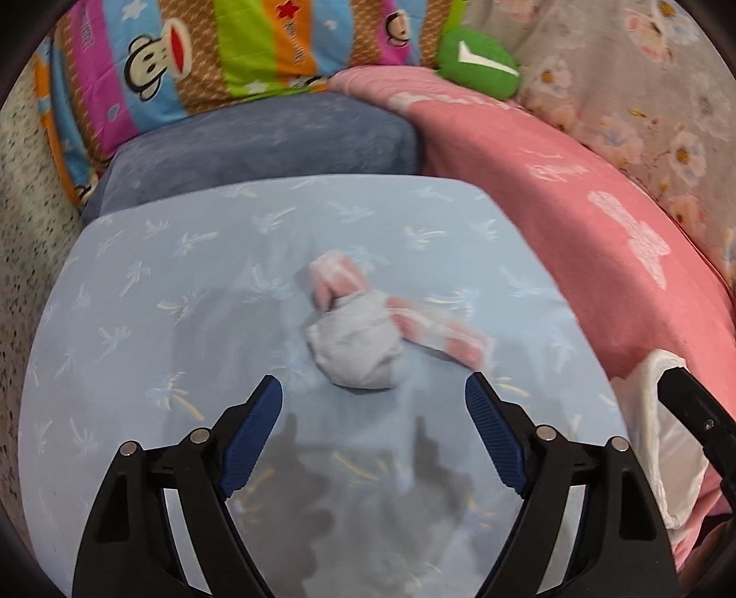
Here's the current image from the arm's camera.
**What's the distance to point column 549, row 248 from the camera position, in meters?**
It's about 0.398m away.

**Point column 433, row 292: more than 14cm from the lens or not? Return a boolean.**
True

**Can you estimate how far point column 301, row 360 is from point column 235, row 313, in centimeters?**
Estimated: 7.0cm.

